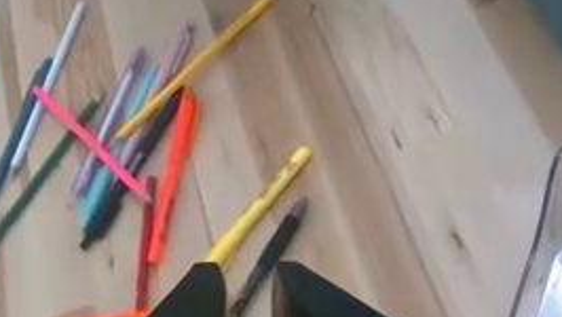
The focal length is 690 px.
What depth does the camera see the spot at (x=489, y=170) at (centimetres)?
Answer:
44.2 centimeters from the camera.
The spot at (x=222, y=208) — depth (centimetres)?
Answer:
About 47.6 centimeters from the camera.
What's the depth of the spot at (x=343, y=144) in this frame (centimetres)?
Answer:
Maybe 47.4 centimeters.
